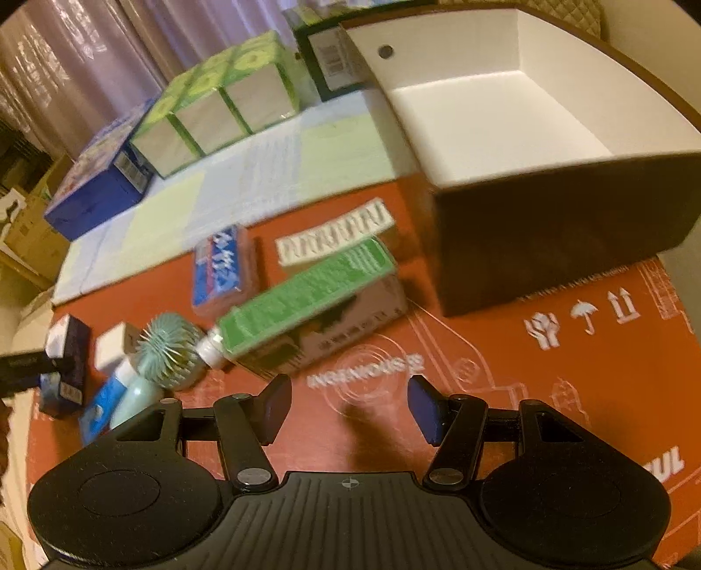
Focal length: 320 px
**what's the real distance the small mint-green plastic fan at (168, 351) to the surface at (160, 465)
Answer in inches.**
8.1 inches

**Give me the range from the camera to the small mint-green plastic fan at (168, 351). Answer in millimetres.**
231 millimetres

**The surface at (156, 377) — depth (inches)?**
9.0 inches

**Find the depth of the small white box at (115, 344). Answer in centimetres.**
26.6 centimetres

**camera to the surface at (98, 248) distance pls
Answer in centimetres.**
41.2 centimetres

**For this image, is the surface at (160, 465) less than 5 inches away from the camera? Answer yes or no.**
yes

